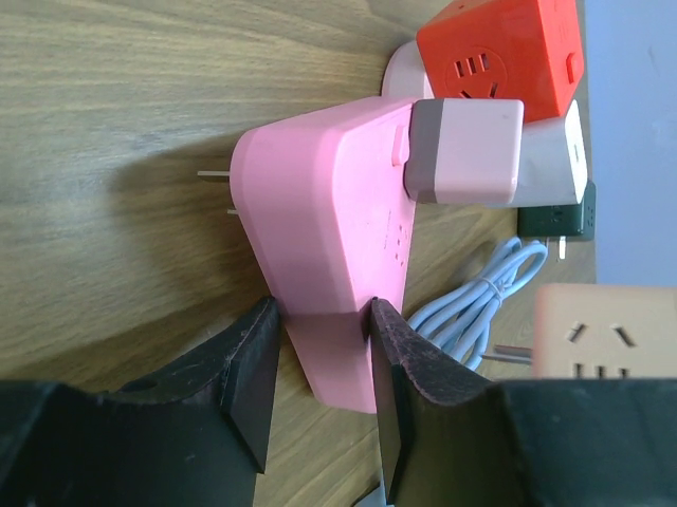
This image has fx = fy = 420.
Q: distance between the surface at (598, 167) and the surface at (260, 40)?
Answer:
~26.1 inches
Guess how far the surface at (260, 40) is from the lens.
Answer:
Roughly 6.8 inches.
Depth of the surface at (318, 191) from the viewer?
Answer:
Its depth is about 4.1 inches.
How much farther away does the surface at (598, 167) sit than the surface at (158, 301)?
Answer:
Approximately 20.4 inches.
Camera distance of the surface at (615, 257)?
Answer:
26.9 inches, roughly.
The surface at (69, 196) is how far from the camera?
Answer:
I'd estimate 4.8 inches.
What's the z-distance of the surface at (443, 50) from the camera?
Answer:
The surface at (443, 50) sits about 8.2 inches away.
